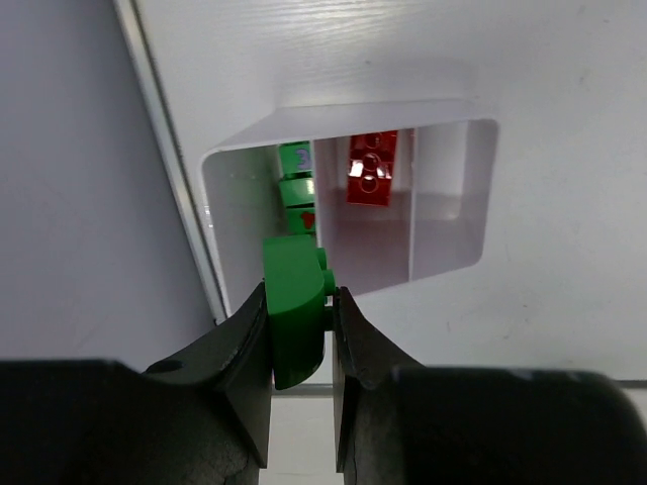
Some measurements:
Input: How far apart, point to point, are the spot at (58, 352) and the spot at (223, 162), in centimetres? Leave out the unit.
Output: 16
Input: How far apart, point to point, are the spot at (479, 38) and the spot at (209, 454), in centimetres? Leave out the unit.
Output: 28
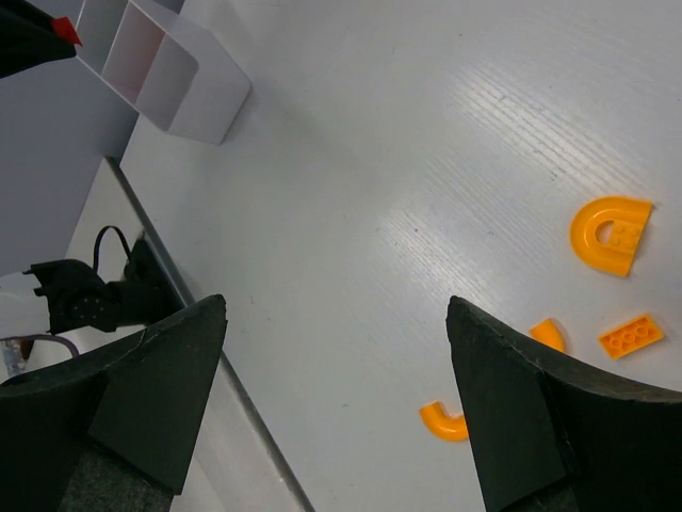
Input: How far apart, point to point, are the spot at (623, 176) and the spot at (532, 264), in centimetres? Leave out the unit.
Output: 8
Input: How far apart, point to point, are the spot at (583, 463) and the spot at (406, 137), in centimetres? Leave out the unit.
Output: 33
